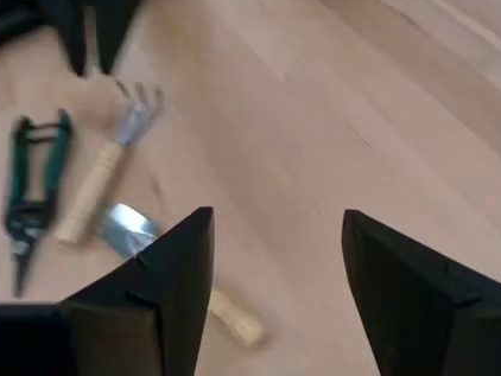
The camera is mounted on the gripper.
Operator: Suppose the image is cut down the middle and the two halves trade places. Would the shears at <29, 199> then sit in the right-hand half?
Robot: yes
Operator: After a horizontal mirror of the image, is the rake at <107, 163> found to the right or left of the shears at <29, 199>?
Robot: left
